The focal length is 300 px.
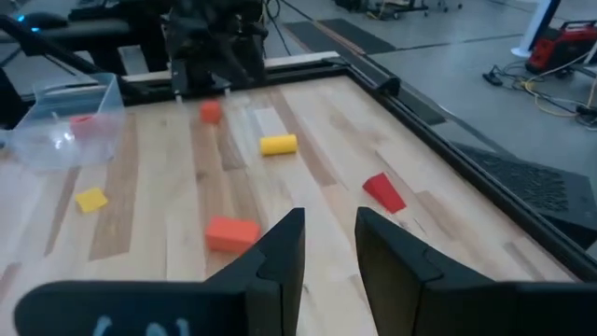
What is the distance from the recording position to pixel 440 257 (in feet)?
0.23

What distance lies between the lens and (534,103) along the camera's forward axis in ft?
8.59

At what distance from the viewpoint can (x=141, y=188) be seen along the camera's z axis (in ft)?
1.50

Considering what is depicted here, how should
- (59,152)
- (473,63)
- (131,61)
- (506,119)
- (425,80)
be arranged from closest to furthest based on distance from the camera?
(59,152) → (131,61) → (506,119) → (425,80) → (473,63)

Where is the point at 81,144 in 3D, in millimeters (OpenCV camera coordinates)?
(-351, -42, 477)

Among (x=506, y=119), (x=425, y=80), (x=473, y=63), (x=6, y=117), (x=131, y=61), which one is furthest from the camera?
(x=473, y=63)

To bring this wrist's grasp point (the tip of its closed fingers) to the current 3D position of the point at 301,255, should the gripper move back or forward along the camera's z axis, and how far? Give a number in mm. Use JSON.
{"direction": "back", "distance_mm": 22}

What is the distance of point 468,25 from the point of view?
4.30 m

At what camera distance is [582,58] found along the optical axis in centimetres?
288.4

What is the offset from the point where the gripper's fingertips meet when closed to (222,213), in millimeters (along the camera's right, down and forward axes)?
(-121, 41, 312)

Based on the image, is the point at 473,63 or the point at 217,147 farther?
the point at 473,63

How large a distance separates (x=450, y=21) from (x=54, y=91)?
5.18m

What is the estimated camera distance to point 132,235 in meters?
0.39

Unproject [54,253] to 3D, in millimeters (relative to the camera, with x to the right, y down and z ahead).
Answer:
(-304, 102, 368)

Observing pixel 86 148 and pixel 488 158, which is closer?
pixel 86 148

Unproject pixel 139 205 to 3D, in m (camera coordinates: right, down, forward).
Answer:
(-0.232, 0.051, 0.429)

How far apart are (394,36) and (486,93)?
5.548ft

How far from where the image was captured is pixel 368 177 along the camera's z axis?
1.572 ft

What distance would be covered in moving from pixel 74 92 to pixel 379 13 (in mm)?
4922

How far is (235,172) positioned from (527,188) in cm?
84.2

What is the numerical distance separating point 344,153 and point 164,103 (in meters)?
0.42

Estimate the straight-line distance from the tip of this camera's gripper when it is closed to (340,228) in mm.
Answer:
300

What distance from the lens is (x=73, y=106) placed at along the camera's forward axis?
0.60m

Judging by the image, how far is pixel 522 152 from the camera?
80.21 inches

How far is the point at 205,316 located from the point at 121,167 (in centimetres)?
54.1

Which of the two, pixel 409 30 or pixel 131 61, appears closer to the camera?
pixel 131 61

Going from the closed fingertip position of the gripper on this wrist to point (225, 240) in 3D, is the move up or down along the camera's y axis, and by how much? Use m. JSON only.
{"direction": "down", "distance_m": 0.064}
